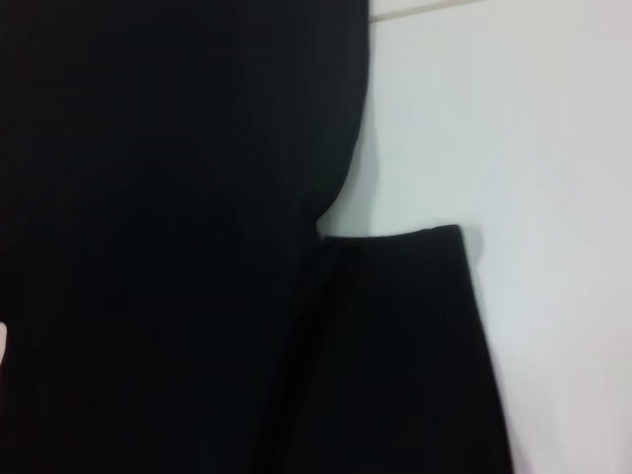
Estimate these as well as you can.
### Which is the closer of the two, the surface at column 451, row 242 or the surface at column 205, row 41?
surface at column 451, row 242

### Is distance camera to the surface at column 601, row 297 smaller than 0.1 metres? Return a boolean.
False

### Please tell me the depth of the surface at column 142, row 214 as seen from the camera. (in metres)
0.307

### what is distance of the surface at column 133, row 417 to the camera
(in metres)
0.266

